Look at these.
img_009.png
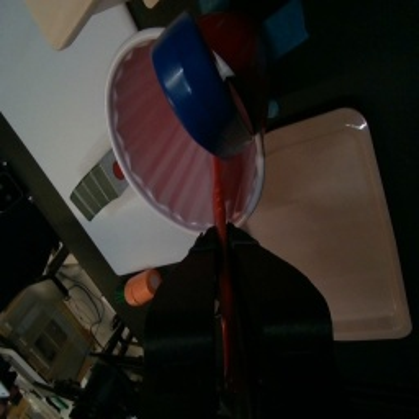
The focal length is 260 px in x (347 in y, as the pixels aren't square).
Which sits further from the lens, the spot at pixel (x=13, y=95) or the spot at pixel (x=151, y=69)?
spot at pixel (x=13, y=95)
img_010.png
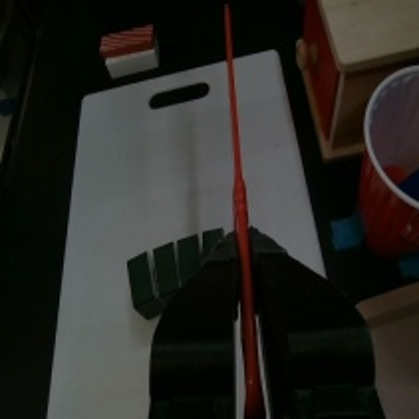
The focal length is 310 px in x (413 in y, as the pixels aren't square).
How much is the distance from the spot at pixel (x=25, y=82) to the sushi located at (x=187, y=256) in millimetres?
388
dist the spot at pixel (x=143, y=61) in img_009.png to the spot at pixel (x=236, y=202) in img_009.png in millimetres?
94
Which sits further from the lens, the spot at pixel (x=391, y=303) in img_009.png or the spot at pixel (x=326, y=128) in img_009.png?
spot at pixel (x=391, y=303) in img_009.png
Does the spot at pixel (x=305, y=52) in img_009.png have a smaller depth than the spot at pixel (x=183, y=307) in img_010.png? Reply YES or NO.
NO
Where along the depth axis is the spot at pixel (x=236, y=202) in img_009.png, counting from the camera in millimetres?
163
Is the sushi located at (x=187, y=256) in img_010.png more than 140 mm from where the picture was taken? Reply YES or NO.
YES
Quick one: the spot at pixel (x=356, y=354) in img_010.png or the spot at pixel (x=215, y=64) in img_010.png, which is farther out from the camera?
spot at pixel (x=215, y=64) in img_010.png
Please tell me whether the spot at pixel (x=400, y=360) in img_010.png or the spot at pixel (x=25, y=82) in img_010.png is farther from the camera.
spot at pixel (x=25, y=82) in img_010.png
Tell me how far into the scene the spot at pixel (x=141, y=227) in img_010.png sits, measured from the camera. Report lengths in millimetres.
361
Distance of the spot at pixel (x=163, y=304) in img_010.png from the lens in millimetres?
297
